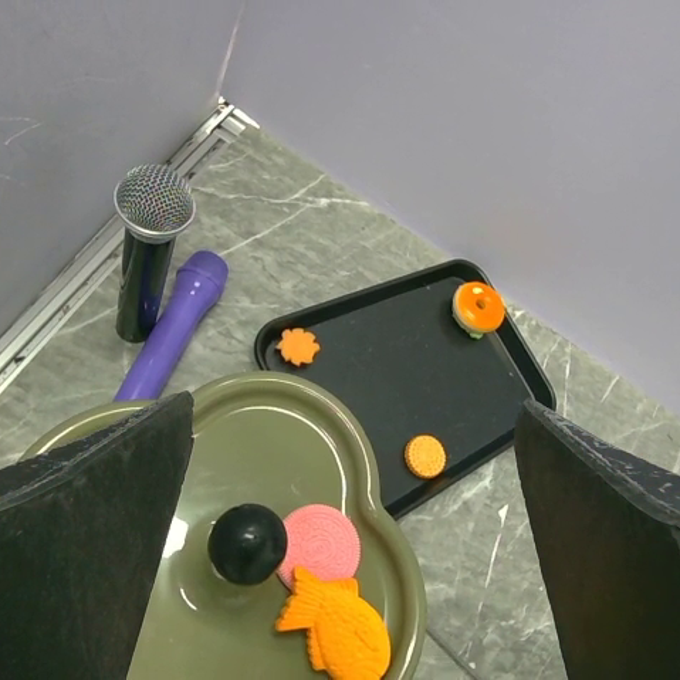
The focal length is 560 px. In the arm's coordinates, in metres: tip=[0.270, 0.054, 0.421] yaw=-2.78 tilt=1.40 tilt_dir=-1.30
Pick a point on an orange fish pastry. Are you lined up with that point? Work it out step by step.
Orange fish pastry: at (349, 648)
Where the gripper would land, going straight down: (225, 513)
Gap right in the picture ≈ 0.058 m
Gap up in the picture ≈ -0.058 m
Picture right, in the arm's axes = (cos(yaw), sin(yaw)) = (cos(-2.78), sin(-2.78)) = (-0.935, -0.354)
Picture up, in the arm's axes = (-sin(yaw), cos(yaw)) = (0.354, -0.935)
Move = gap right × picture right + gap up × picture up = 0.058 × (-0.935, -0.354) + (-0.058) × (0.354, -0.935) = (-0.075, 0.034) m
New position = tip + move = (0.270, 0.054) + (-0.075, 0.034) = (0.195, 0.088) m
Distance to move = √((-0.075)² + 0.034²) = 0.082 m
Lined up (within 0.02 m)? 0.082 ≥ 0.02, so no
